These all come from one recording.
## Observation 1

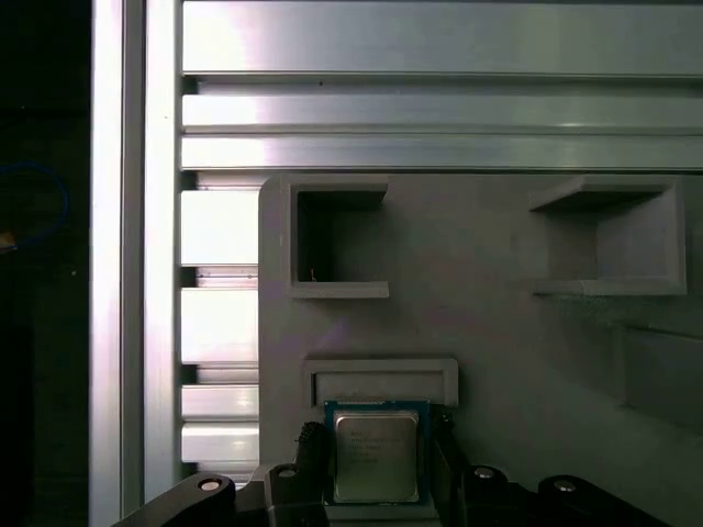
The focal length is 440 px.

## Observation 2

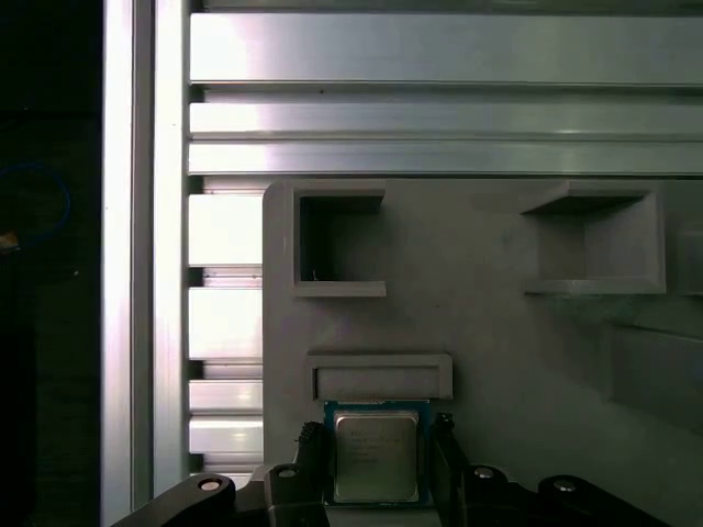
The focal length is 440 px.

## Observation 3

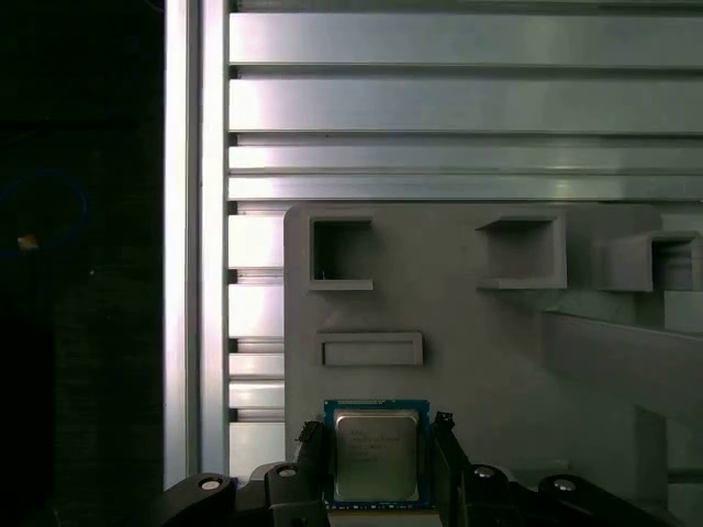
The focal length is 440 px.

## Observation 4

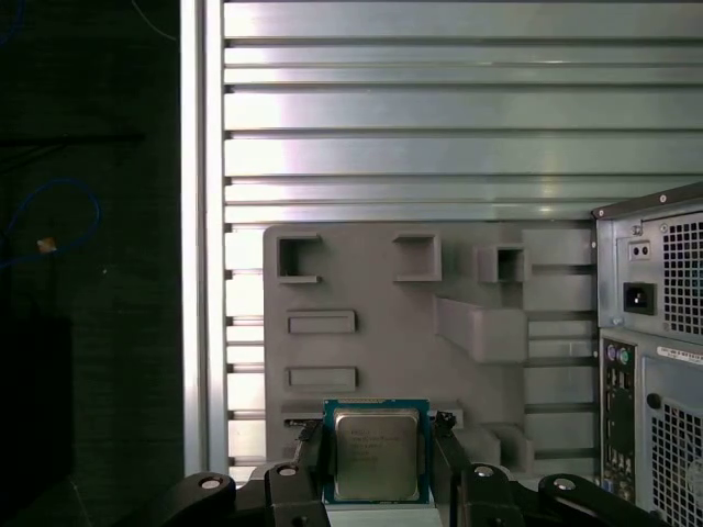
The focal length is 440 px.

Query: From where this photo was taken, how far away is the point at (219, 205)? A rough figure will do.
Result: roughly 37 cm
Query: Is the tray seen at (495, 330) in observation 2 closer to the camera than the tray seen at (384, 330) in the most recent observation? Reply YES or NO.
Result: YES
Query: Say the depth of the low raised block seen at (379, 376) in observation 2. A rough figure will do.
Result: roughly 17 cm
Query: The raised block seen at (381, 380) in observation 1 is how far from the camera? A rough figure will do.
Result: roughly 16 cm
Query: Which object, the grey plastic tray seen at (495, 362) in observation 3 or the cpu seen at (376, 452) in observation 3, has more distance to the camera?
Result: the grey plastic tray
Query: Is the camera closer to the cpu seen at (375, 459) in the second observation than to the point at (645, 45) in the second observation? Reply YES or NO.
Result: YES
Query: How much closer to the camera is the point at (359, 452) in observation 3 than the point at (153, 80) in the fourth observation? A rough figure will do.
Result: 107 cm
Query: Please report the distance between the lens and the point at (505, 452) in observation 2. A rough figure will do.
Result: roughly 18 cm
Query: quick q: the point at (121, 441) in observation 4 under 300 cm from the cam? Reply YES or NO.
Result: YES
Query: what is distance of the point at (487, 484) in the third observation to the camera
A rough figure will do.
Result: roughly 10 cm
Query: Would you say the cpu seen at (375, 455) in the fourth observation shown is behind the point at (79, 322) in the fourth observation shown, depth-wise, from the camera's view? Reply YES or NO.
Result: NO
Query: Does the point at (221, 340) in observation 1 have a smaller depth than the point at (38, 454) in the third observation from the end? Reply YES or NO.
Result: YES
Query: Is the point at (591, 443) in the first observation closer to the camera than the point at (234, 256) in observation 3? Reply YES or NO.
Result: YES
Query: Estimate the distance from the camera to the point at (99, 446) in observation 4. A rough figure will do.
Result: roughly 120 cm
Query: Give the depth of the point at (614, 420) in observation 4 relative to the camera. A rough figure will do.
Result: roughly 35 cm
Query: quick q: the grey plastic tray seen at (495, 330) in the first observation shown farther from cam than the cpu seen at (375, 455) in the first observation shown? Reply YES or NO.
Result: YES
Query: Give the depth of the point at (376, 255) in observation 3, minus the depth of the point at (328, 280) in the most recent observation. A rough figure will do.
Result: -12 cm
